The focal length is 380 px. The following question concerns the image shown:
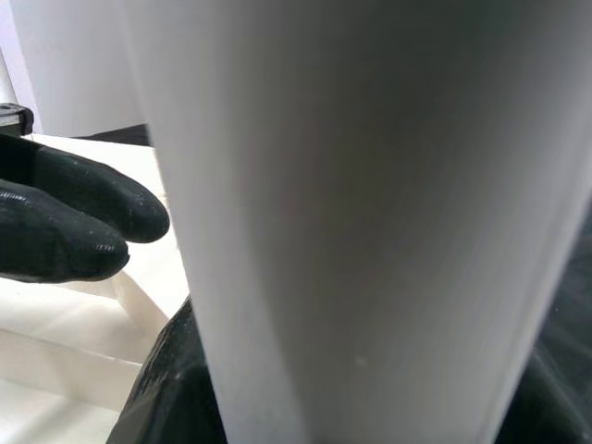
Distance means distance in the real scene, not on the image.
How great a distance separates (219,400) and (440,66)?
0.196 ft

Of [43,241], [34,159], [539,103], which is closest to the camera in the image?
[539,103]

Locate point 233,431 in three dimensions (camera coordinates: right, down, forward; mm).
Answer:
(-11, 37, 64)

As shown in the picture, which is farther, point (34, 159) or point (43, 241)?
point (34, 159)

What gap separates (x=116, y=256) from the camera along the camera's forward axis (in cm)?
10.9

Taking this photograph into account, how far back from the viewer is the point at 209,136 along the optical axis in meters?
0.049

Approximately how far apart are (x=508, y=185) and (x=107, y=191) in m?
0.142

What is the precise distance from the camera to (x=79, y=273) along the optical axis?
0.105 meters

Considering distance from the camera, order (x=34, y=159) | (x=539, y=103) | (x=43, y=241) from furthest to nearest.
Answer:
(x=34, y=159), (x=43, y=241), (x=539, y=103)

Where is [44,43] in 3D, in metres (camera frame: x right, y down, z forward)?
(-0.528, -0.363, 0.788)

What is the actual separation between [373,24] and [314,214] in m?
0.022

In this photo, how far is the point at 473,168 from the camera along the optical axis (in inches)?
1.73

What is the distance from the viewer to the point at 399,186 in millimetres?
45

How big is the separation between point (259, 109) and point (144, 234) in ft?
0.383

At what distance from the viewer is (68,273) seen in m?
0.103

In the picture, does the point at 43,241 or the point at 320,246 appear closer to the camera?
the point at 320,246

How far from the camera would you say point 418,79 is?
40 millimetres

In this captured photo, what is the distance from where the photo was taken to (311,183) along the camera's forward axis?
1.81 inches

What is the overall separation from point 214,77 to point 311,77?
13mm

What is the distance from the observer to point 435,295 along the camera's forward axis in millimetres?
51

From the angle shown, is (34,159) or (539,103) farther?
(34,159)

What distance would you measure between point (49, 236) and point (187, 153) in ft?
0.235

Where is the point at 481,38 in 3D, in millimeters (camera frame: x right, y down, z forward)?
(19, -18, 39)
